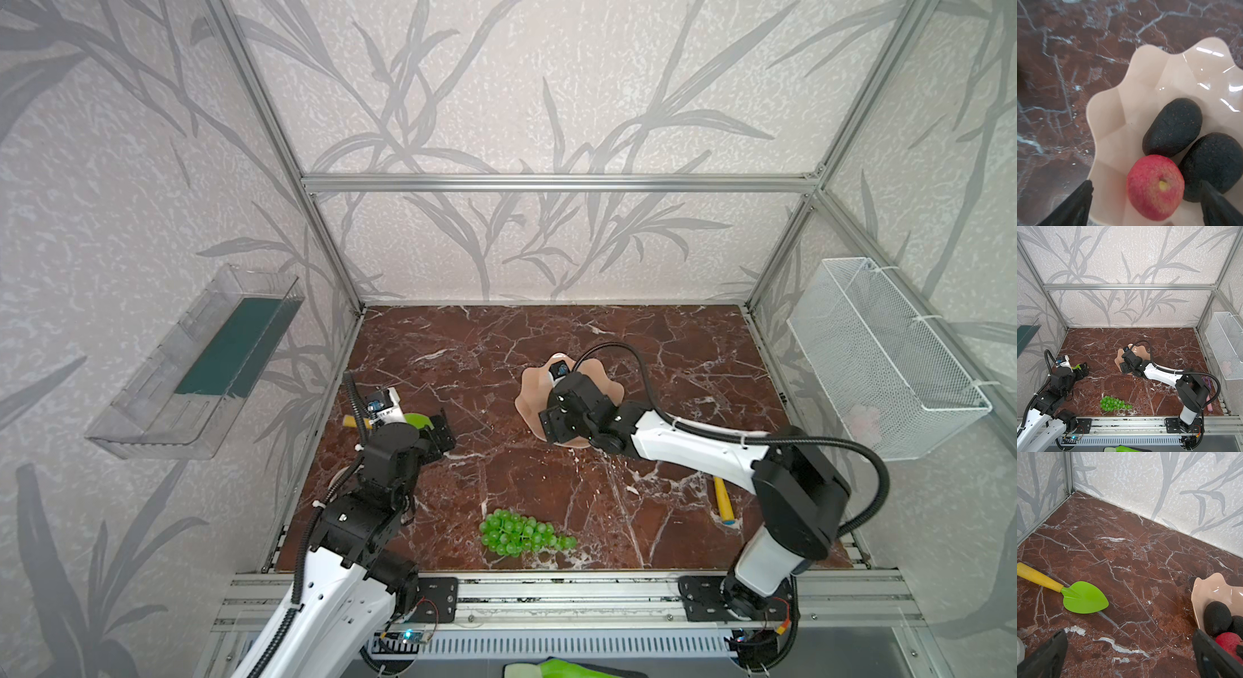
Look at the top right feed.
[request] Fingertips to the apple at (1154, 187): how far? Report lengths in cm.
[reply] 2.6 centimeters
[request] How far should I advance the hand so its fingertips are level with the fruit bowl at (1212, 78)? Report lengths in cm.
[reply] 12.6 centimeters
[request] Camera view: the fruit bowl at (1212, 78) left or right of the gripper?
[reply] right
